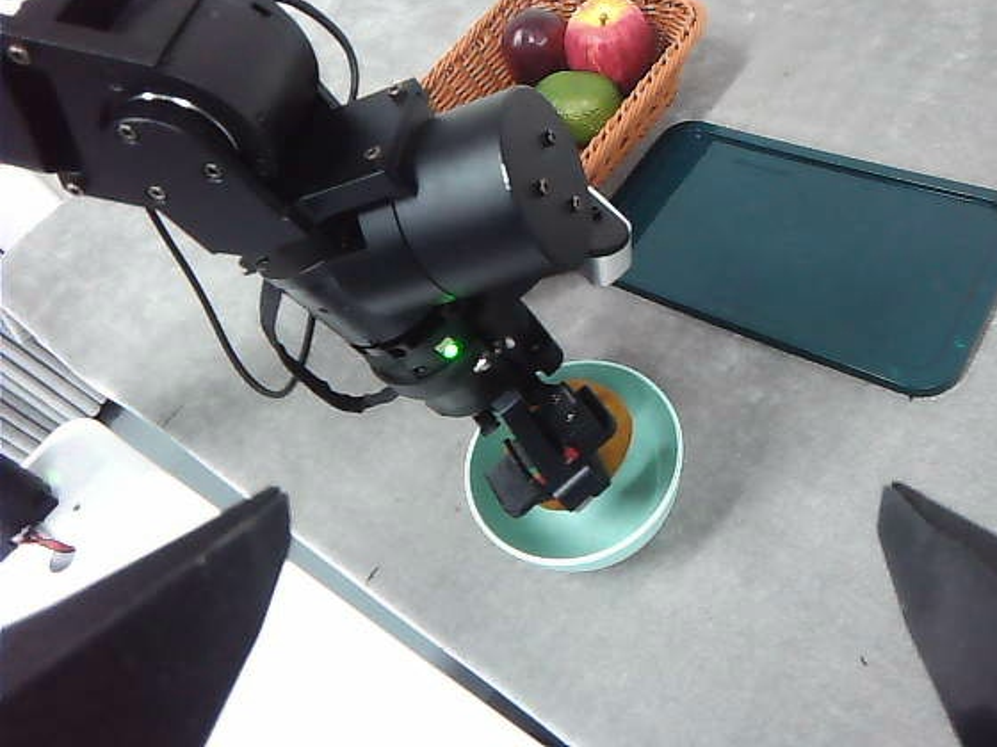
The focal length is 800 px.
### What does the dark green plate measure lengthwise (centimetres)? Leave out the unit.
27

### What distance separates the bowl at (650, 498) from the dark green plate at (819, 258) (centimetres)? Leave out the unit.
21

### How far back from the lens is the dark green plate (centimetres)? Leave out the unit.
53

